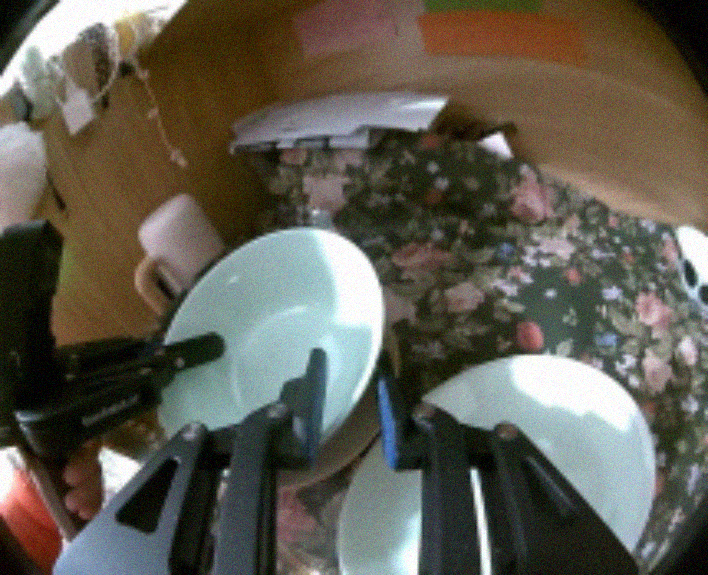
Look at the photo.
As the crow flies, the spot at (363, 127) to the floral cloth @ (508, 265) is 0.189 m.
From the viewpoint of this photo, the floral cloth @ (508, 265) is 0.234 m away.
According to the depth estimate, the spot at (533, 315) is 0.194 m from the camera.
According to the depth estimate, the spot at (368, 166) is 0.258 m from the camera.
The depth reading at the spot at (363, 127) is 0.208 m.
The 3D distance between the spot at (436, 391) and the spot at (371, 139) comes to 0.213 m.
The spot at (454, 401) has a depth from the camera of 0.145 m.
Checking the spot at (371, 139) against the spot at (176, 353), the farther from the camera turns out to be the spot at (371, 139).
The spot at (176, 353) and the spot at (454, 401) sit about 0.167 m from each other.
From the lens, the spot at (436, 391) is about 0.148 m away.
